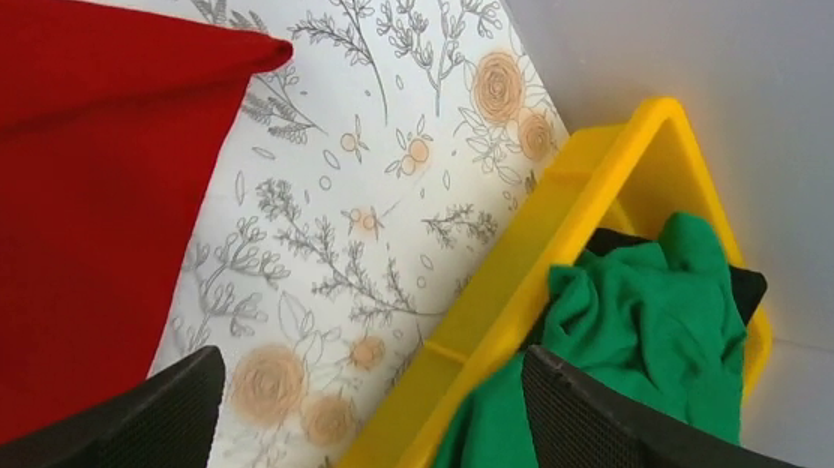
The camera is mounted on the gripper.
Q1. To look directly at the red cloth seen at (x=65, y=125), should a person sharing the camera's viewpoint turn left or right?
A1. left

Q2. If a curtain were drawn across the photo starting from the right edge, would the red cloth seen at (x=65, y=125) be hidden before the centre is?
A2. no

